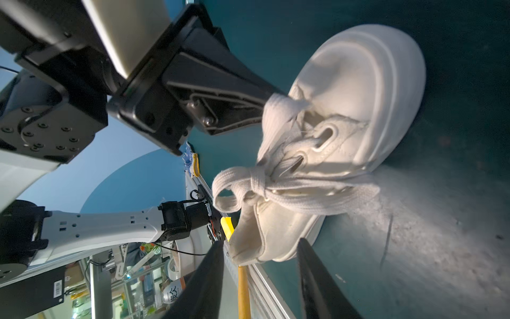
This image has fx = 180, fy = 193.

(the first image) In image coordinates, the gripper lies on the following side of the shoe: left.
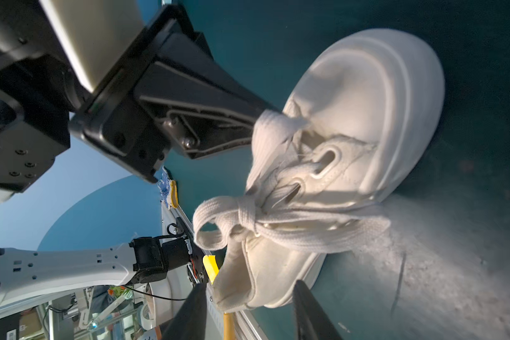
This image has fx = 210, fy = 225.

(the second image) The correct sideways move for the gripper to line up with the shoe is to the right.
